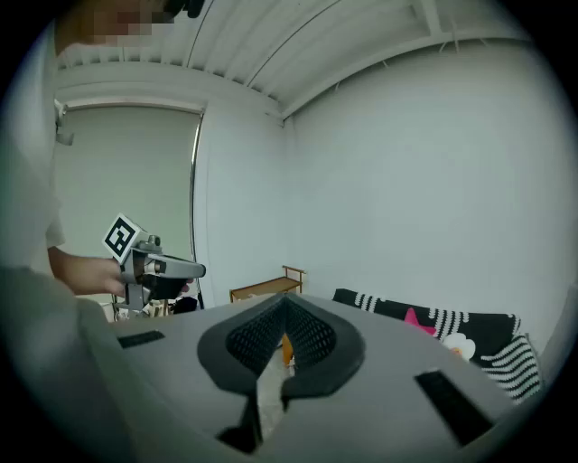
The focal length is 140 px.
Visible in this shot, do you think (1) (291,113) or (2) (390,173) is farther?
(1) (291,113)

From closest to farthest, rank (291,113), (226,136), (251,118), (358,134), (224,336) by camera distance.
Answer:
(224,336)
(358,134)
(226,136)
(251,118)
(291,113)

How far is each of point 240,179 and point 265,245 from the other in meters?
0.734

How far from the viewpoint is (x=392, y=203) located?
2.890 feet

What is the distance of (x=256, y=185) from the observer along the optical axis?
1399 mm

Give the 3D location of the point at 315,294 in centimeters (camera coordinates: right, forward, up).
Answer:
(30.3, 141.3, -72.3)

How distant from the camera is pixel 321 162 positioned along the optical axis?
1.340m

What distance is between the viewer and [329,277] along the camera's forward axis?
1.293m

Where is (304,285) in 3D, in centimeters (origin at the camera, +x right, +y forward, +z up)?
(19.5, 153.2, -66.2)

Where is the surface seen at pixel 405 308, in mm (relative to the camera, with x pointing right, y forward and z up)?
(856, 728, -582)

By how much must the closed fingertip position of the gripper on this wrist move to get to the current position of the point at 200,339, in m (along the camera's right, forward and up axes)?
(-0.033, -0.061, 0.003)

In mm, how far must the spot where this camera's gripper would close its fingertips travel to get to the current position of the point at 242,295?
1156

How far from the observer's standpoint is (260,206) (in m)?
1.427

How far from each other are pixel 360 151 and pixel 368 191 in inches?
14.78

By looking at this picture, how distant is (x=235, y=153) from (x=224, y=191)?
434mm

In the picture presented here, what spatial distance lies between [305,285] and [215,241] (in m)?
1.079

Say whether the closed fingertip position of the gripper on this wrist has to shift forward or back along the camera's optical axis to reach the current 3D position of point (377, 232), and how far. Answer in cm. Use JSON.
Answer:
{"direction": "forward", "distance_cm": 86.6}

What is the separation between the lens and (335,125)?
1193 millimetres

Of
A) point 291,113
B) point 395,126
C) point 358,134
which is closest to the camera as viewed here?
point 395,126

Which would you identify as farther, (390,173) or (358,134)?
(358,134)

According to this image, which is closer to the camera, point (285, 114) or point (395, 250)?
point (395, 250)

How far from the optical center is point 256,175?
140.0 centimetres

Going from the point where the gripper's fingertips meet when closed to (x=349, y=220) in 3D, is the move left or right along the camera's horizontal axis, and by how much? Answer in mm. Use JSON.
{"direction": "right", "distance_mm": 551}

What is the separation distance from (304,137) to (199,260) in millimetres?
1754

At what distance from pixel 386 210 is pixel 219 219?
1389 mm

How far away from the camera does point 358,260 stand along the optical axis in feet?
3.561

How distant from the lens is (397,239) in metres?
0.854
